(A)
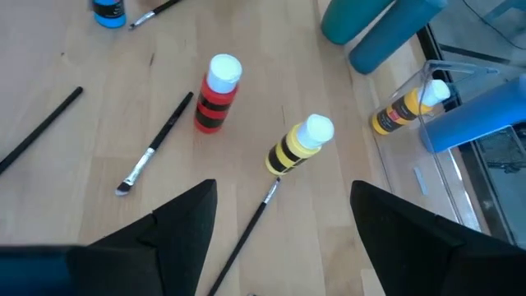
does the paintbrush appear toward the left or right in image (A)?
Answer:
left
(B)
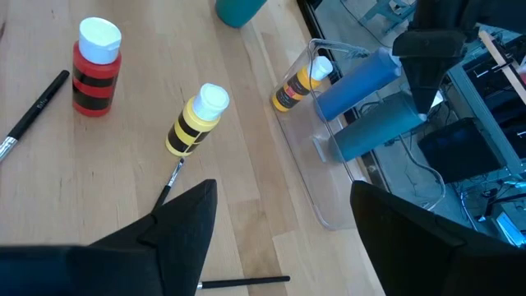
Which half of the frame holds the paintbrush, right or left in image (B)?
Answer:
left
